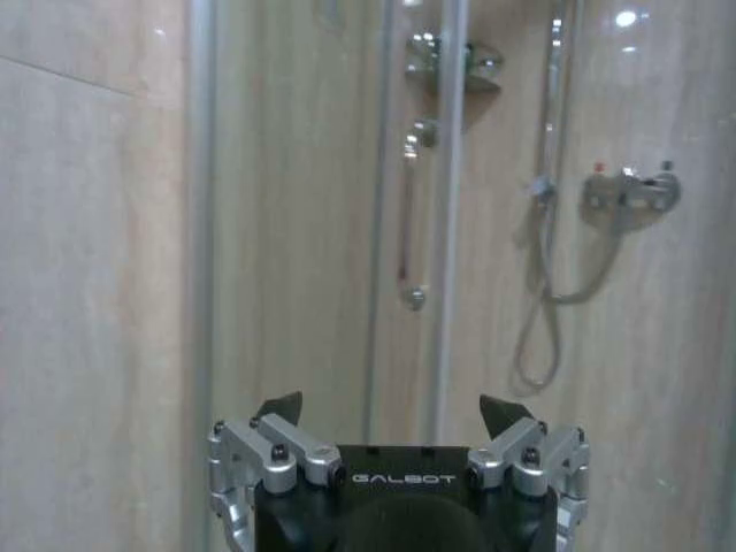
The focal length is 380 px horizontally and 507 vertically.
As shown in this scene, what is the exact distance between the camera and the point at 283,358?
773 mm

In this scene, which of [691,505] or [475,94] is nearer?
[691,505]

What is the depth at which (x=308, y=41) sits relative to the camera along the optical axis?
762 mm

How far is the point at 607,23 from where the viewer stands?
0.987 meters

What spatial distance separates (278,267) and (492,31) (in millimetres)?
875

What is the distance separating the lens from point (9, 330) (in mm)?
435

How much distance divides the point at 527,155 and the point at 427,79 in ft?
1.132

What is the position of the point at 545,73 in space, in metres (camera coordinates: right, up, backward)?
(0.487, 0.440, -1.063)

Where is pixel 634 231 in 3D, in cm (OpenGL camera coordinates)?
(67.6, 9.1, -97.2)

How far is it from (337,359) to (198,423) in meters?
0.378

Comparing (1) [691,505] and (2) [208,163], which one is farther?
(1) [691,505]

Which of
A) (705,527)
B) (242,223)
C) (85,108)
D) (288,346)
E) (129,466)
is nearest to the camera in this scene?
(85,108)

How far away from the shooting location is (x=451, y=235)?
1238 mm

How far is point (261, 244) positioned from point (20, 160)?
339 millimetres

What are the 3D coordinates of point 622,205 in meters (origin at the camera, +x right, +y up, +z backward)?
(0.623, 0.138, -0.937)

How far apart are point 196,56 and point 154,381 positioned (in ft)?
1.251

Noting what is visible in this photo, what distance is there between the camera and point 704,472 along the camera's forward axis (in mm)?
911

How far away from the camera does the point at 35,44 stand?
0.436 metres

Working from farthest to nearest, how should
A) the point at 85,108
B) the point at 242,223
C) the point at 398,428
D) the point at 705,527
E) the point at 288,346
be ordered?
1. the point at 398,428
2. the point at 705,527
3. the point at 288,346
4. the point at 242,223
5. the point at 85,108

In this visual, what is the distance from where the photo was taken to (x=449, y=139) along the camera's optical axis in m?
1.201

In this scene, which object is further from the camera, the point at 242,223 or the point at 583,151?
the point at 583,151

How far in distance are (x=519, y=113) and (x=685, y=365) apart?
25.94 inches

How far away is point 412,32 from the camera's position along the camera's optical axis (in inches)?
42.27
